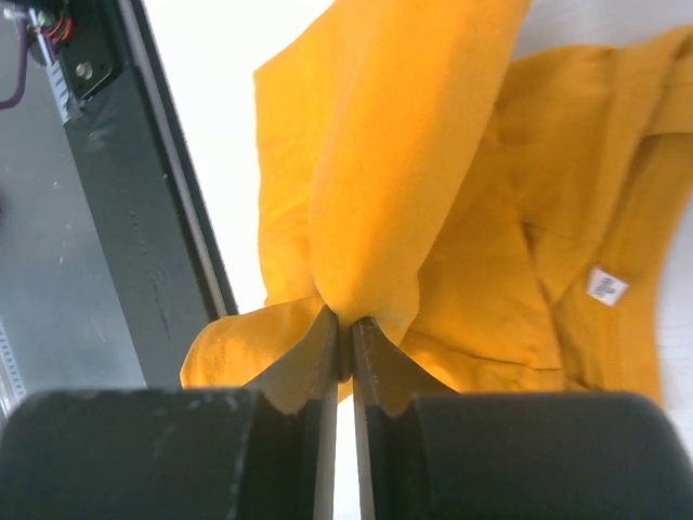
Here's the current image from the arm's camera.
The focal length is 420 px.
camera-to-surface at (413, 114) distance (cm) ... 12.6
the surface at (145, 226) z distance from camera (cm) ... 39.7
3D distance between the surface at (300, 353) and the surface at (642, 161) (cm) ... 19.3
the surface at (565, 25) ↔ the surface at (413, 114) distance (cm) ... 14.0
depth reading for the surface at (559, 131) (cm) ... 21.0
line length the surface at (559, 131) to the surface at (558, 405) (cm) ... 21.2
